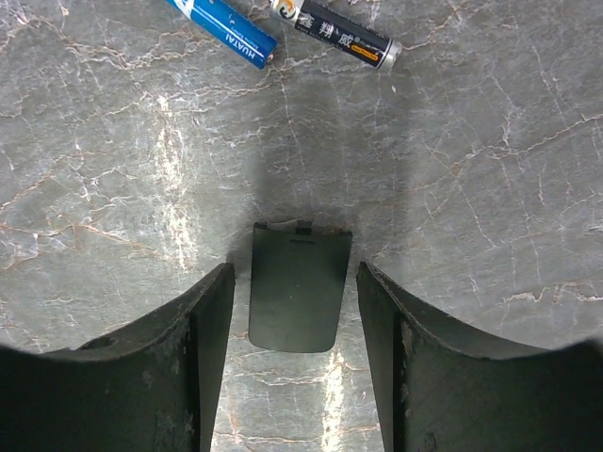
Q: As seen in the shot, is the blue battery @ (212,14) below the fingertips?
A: No.
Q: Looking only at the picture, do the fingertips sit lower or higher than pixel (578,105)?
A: In the picture, the fingertips appear lower than pixel (578,105).
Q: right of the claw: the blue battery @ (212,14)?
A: no
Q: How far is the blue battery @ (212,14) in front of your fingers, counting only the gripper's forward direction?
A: The blue battery @ (212,14): 3.8 cm.
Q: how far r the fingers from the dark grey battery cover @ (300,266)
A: My estimate: 0.6 cm.
